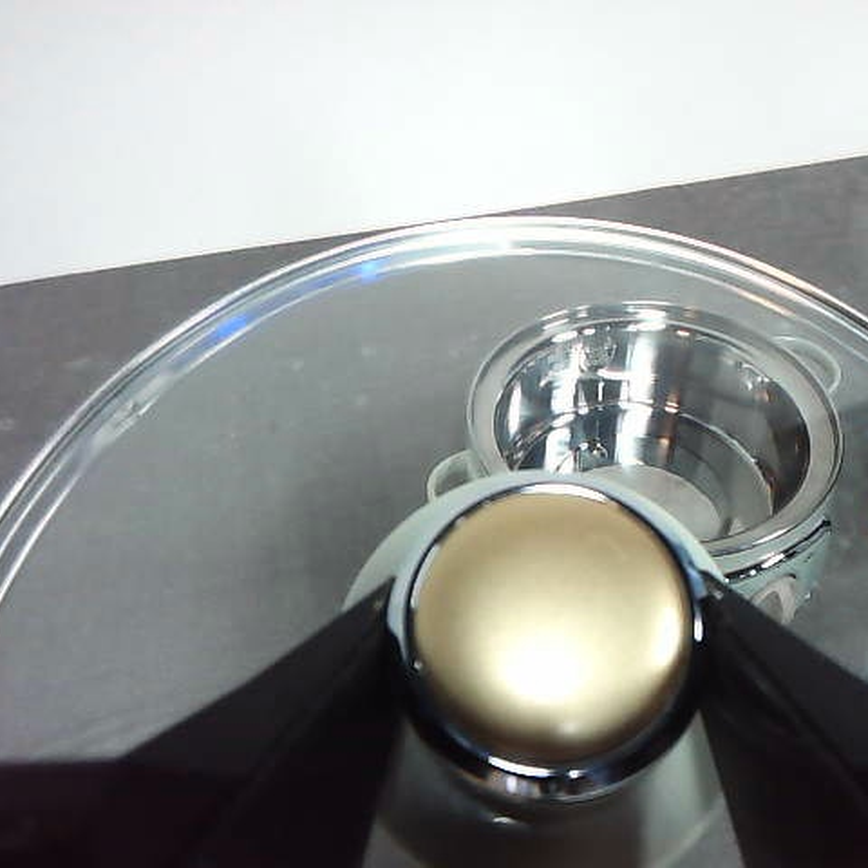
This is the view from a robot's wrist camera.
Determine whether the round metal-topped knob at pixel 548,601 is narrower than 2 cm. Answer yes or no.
no
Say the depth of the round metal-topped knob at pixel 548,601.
10.3 cm
